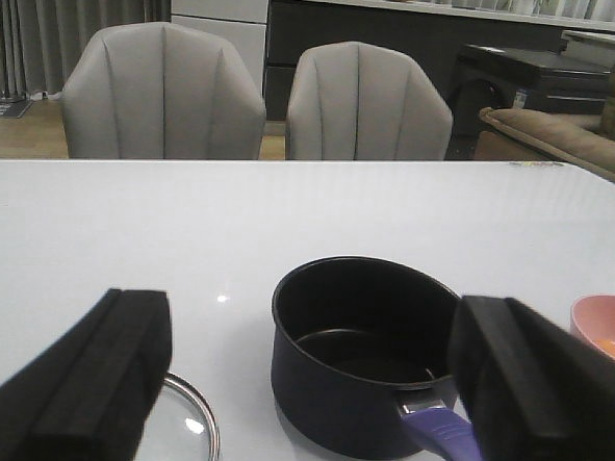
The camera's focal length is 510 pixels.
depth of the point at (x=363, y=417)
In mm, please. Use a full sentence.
The point at (x=363, y=417) lies at roughly 372 millimeters from the camera.
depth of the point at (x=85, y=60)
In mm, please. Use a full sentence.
The point at (x=85, y=60) lies at roughly 1199 millimeters from the camera.
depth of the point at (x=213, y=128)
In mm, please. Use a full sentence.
The point at (x=213, y=128) lies at roughly 1334 millimeters from the camera.
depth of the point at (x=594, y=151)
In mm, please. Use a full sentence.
The point at (x=594, y=151) lies at roughly 1533 millimeters from the camera.
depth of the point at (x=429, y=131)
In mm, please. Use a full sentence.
The point at (x=429, y=131) lies at roughly 1409 millimeters from the camera.
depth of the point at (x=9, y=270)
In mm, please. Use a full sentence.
The point at (x=9, y=270) lies at roughly 572 millimeters from the camera.
